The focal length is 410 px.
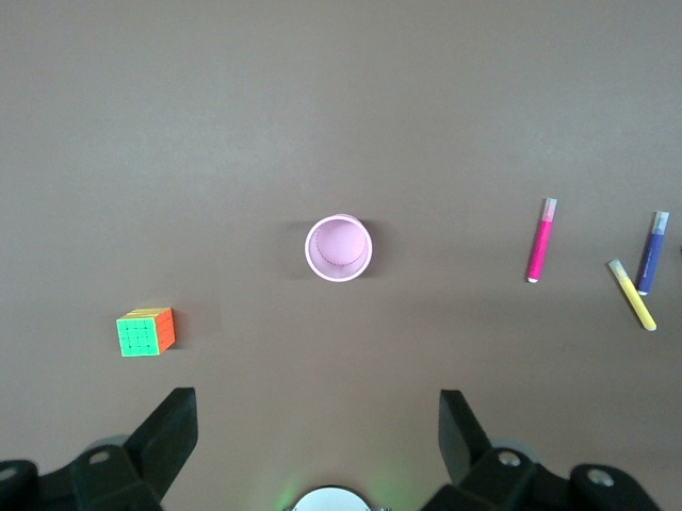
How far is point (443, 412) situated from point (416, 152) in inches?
21.16

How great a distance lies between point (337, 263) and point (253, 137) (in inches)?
9.16

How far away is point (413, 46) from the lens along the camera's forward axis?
0.603m

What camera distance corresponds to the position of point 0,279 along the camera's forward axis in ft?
2.236

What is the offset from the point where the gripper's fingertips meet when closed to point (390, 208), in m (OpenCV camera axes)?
(0.083, -0.143, 0.479)

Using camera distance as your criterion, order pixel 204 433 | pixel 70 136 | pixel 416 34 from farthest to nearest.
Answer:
pixel 204 433, pixel 70 136, pixel 416 34

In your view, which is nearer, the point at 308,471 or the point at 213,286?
the point at 213,286

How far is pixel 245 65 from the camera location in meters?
0.614

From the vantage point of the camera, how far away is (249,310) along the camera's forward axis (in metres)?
0.678

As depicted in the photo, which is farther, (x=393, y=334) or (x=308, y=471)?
(x=308, y=471)

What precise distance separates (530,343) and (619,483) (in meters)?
0.635

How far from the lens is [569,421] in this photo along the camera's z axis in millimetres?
694

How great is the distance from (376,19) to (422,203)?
278mm

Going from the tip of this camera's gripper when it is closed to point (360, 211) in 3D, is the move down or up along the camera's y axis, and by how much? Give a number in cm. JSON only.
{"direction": "up", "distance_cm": 13.8}

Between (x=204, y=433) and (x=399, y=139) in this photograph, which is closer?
(x=399, y=139)

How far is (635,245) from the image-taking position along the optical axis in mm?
642

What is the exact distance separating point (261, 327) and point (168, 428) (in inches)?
22.17

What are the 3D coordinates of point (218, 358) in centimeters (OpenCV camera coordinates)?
(-21.0, 16.5, 69.3)

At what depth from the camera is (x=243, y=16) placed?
0.603 m

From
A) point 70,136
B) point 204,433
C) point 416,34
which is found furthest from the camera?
point 204,433

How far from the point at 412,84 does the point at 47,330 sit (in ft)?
2.365

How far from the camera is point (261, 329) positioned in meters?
0.683

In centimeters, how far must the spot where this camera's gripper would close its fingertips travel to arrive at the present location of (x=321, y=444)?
60.8

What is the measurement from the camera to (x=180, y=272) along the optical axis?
67.0 centimetres

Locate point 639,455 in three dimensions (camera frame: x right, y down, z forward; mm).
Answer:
(507, 334, 701)

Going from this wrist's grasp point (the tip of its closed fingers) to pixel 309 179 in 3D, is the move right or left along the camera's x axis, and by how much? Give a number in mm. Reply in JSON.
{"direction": "left", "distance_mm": 43}

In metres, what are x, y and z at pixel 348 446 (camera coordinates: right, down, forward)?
(0.009, 0.324, 0.713)
